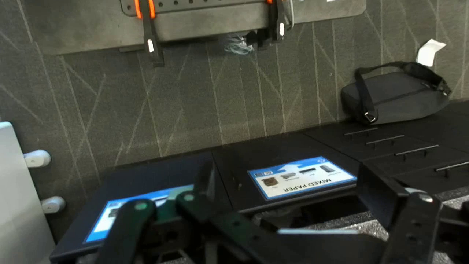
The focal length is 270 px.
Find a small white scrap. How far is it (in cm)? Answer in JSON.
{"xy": [427, 51], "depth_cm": 142.7}
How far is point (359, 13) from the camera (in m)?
0.527
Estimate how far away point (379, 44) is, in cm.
137.7
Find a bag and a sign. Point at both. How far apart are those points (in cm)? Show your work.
Bag: pixel (403, 95), depth ≈ 124.8 cm
Sign: pixel (310, 174), depth ≈ 85.2 cm
Gap across the image ≈ 62.2 cm
Depth gap = 124.8 − 85.2 = 39.6 cm
Total distance = √(gap across the image² + depth gap²) = √(62.2² + 39.6²) = 73.7 cm
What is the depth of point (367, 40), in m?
1.360
